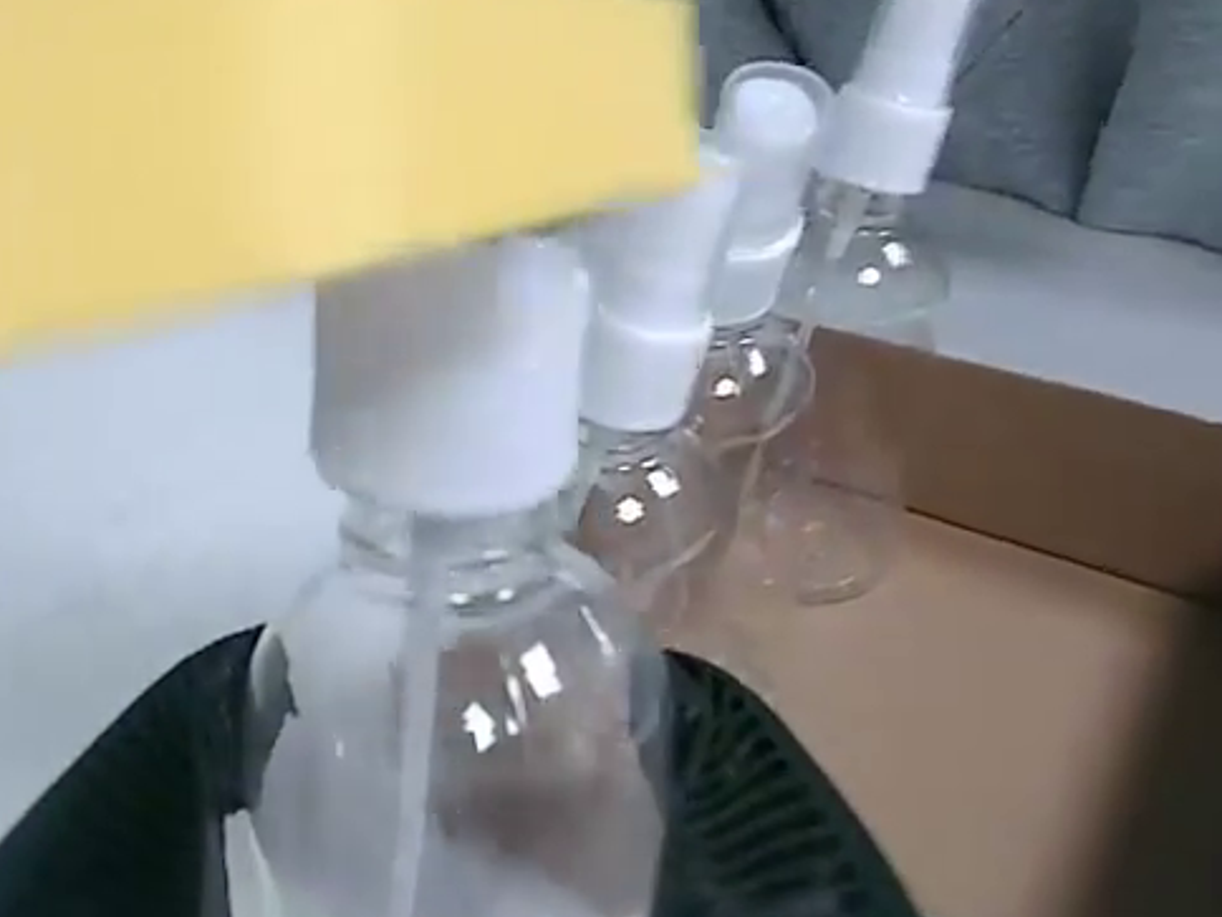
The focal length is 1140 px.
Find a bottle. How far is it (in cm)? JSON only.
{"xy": [460, 716], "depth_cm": 10.8}
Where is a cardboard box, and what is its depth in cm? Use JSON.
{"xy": [1038, 706], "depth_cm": 28.2}
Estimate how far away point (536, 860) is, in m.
0.114
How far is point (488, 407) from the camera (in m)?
0.097
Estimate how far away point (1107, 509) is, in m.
0.299
